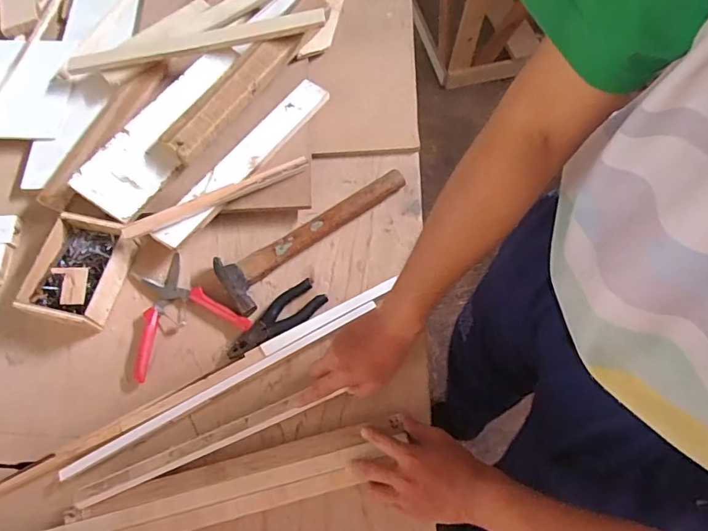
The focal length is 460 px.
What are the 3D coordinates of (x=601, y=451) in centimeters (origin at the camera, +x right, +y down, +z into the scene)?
(24.7, 18.6, 48.3)

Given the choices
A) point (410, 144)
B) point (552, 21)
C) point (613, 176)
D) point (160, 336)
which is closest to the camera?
point (552, 21)

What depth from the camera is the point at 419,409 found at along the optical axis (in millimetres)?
571

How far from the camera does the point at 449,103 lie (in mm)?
1745

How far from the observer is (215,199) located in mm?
626

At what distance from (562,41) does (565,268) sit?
0.613 ft

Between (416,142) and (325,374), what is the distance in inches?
15.99

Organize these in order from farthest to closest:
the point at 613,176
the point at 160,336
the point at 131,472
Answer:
the point at 160,336 → the point at 131,472 → the point at 613,176

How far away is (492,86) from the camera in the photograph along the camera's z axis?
178.8cm

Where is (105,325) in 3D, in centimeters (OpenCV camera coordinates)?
(-33.8, 8.1, 60.7)

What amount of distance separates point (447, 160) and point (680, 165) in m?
1.384

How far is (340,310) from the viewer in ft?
1.987

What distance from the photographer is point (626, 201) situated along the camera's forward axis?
32.9 cm

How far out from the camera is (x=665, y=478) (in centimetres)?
44.3

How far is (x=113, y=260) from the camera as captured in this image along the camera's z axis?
1.990ft

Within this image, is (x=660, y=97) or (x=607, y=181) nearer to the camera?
(x=660, y=97)

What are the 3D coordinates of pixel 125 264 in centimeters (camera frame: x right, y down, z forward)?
(-32.1, -0.2, 62.7)

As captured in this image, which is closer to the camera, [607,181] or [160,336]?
[607,181]

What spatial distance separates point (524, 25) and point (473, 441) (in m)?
1.366

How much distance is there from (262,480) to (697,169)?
1.623 feet

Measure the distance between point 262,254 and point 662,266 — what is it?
0.460 m

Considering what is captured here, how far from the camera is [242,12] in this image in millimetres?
794
